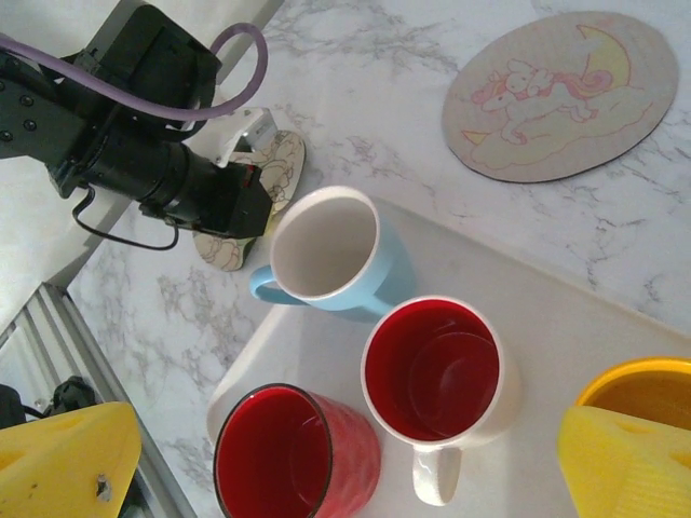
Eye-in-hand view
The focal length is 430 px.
Q1. Which statement about distance from the camera is false: the red-lined cup seen at [298, 455] is nearer or the yellow cup seen at [649, 389] is nearer?
a) the red-lined cup is nearer
b) the yellow cup is nearer
A1. a) the red-lined cup is nearer

Q2. Suppose the planner flips the frame vertically. Which side, left or right, holds the yellow cup seen at [649, 389]?
a) left
b) right
A2. b) right

Q3. For a time-of-flight sensor at the lens, would the red-lined cup seen at [298, 455] or the yellow cup seen at [649, 389] return its echo earlier? Choose the red-lined cup seen at [298, 455] or the yellow cup seen at [649, 389].
a) the red-lined cup
b) the yellow cup
A3. b) the yellow cup

Q4. If a hand at the photo's centre reaches for the tray seen at [565, 334], does it go right or left?
a) right
b) left
A4. a) right

